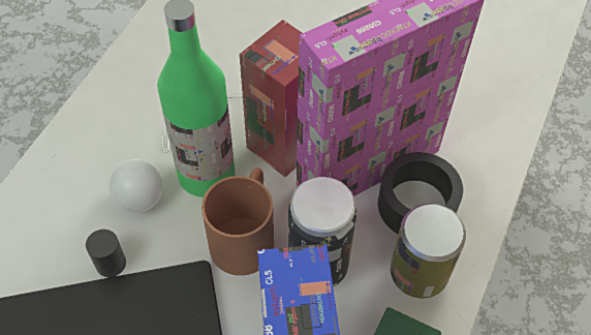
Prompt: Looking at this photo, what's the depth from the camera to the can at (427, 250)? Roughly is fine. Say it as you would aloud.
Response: eight hundred twenty-nine millimetres

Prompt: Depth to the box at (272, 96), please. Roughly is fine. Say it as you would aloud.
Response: eight hundred eighty-six millimetres

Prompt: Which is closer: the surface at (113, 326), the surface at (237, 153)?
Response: the surface at (113, 326)

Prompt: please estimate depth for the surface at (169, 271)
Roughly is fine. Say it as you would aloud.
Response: nine hundred twenty millimetres

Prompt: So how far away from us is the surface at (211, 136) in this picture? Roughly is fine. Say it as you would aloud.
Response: eight hundred eighty-seven millimetres

